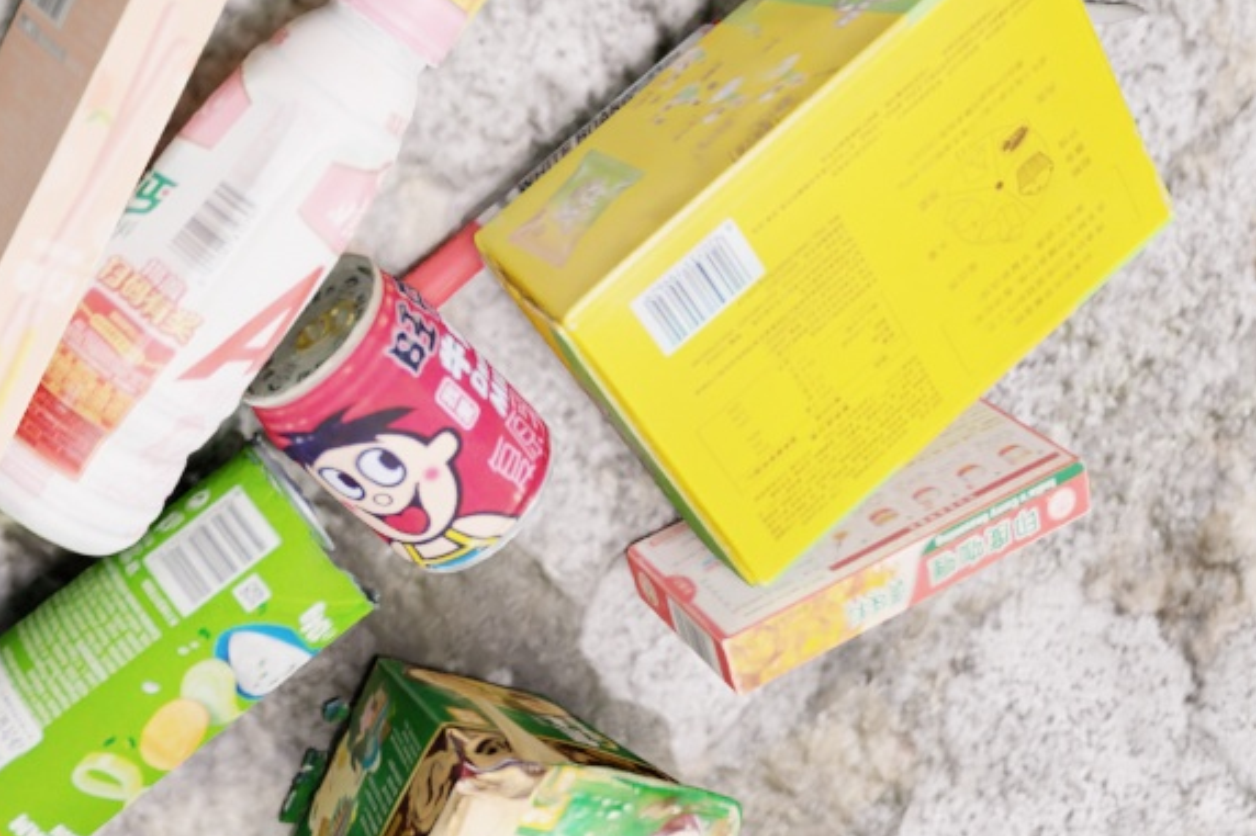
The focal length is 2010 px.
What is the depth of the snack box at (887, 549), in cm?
74.7
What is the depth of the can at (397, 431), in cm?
65.5
